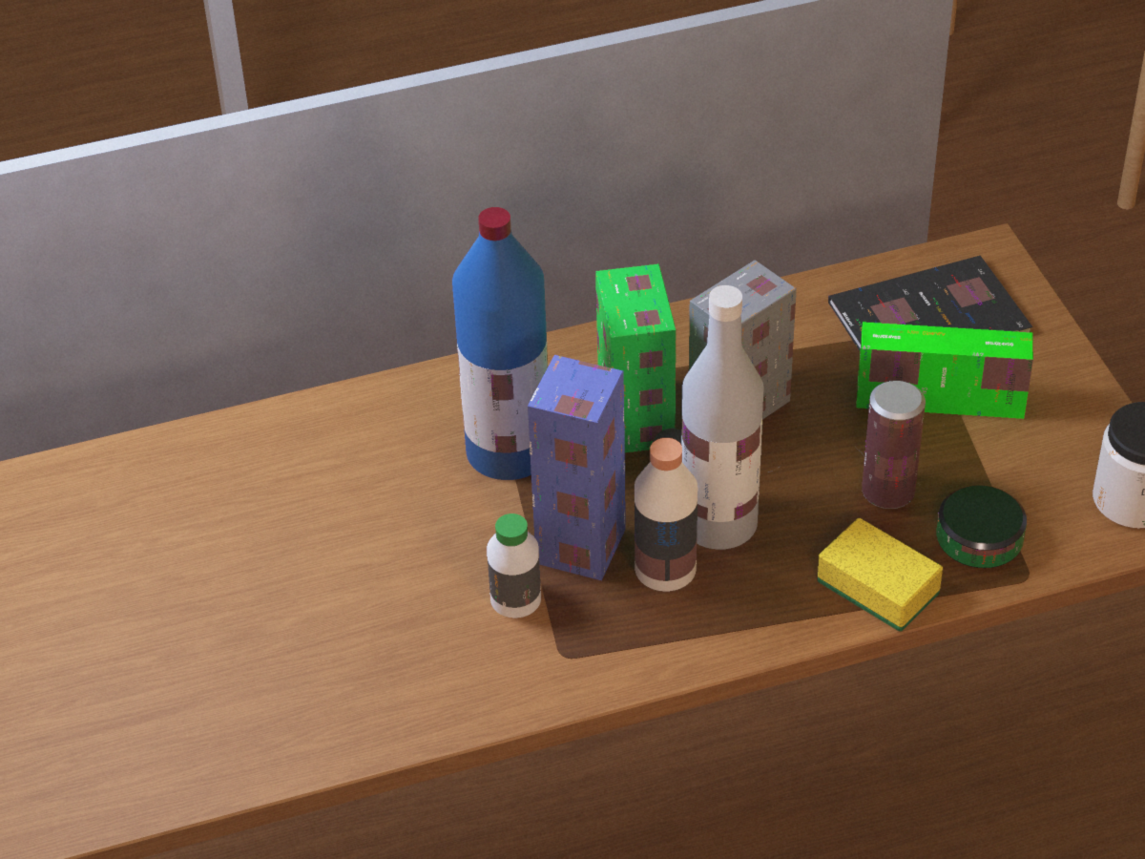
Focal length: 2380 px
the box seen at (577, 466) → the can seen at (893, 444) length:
1.0 feet
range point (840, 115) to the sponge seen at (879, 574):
2.3 feet
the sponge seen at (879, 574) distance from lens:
7.4 feet
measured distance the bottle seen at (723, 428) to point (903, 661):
3.6 feet
